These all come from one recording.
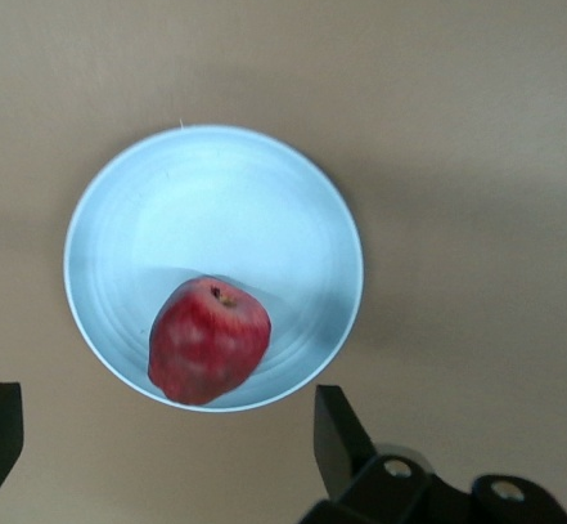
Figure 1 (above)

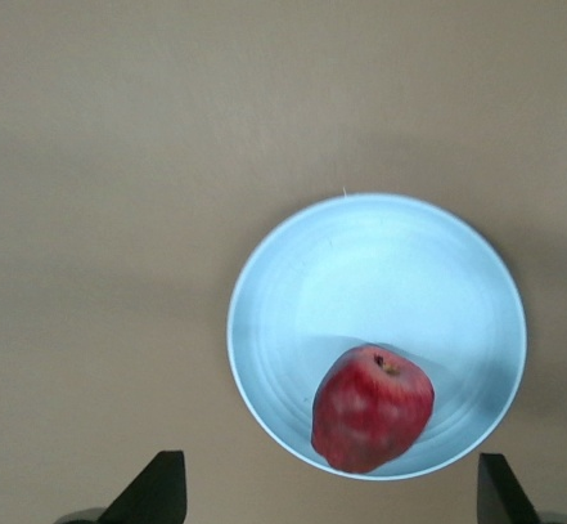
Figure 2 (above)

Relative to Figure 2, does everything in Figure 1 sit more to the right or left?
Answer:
Left.
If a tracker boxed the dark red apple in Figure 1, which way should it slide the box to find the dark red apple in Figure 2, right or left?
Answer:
Right.
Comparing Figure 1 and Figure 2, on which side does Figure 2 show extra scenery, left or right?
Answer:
Left.
